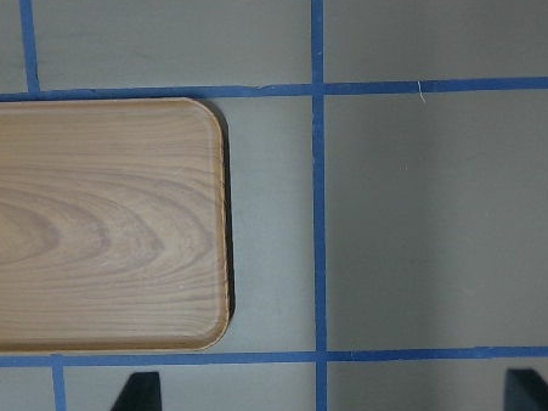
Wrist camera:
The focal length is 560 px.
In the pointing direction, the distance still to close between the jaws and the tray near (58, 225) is 33.9 centimeters.
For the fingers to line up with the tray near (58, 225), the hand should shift 21.4 centimeters to the left.
